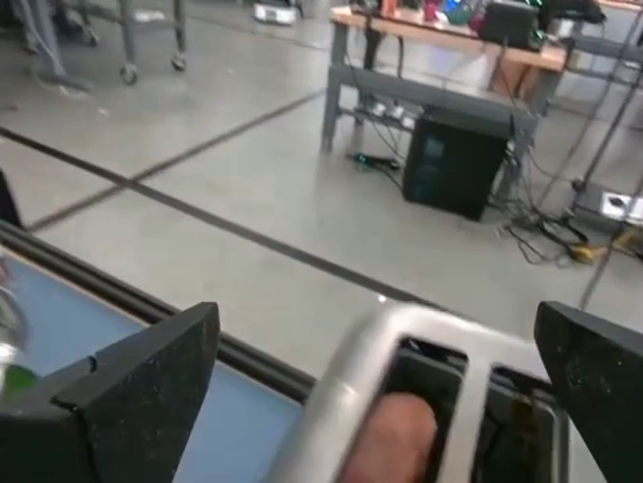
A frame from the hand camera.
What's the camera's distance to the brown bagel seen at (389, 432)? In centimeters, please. I'd estimate 16.4 centimeters.
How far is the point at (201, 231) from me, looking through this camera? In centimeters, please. The camera is 203.9 centimeters from the point at (201, 231).
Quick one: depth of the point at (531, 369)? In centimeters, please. About 21.0 centimeters.
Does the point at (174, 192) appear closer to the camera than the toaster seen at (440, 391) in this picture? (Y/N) N
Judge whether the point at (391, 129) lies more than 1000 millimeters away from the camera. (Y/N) Y
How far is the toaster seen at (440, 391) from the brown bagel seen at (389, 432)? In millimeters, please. Somewhere around 84 millimeters.
